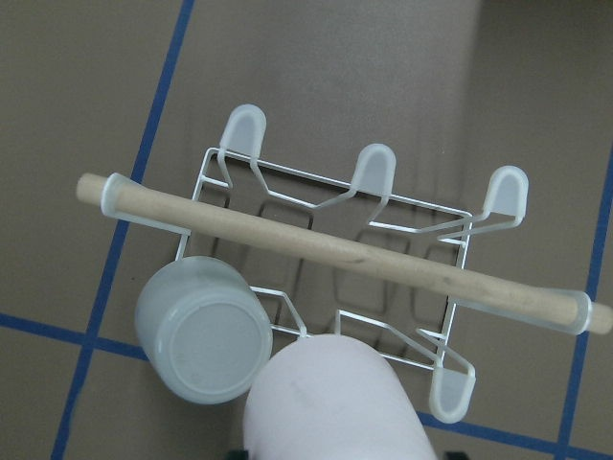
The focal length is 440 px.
the grey cup located at <207, 340> z distance from camera:
8.3 inches
distance between pixel <522, 380> and the pink cup located at <336, 402>:
11.6 inches
camera range to pixel <522, 380>:
14.6 inches
the pink cup located at <336, 402> range from camera:
5.6 inches
